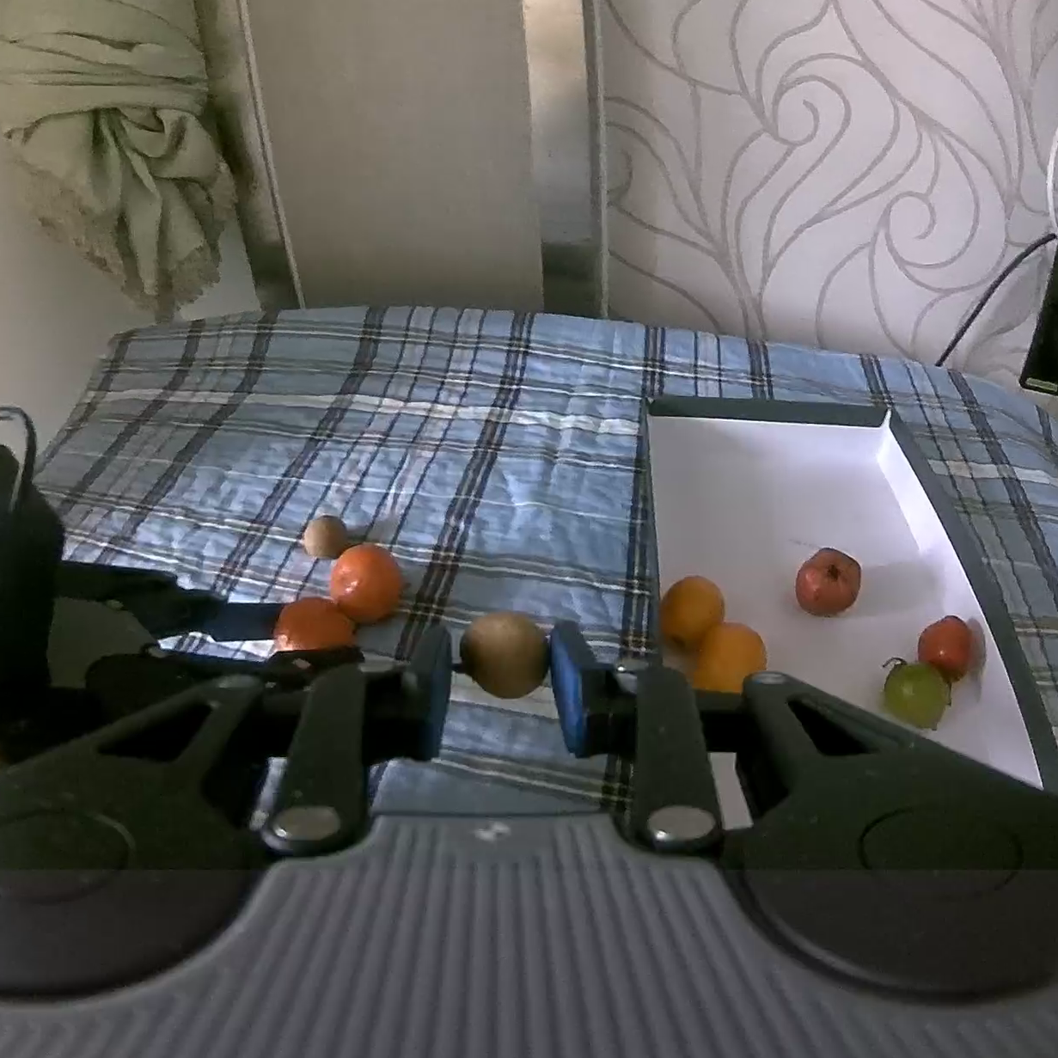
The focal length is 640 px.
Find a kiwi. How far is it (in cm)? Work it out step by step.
Position in the image: (502, 647)
Opposite edges: (476, 683), (535, 624)
Apparent size = √((535 − 476)² + (683 − 624)²) = 83 px
Actual size ≈ 1.8 cm
Depth = focal length × actual size ÷ apparent size = 640 × 1.8 ÷ 83 = 13.9 cm
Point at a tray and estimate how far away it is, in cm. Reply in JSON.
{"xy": [750, 485], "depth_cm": 36.9}
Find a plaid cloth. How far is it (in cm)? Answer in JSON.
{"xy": [478, 442], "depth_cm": 43.7}
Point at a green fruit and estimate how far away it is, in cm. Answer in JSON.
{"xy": [917, 690], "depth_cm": 22.4}
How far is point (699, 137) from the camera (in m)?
0.516
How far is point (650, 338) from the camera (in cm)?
49.7
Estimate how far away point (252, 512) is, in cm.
39.7
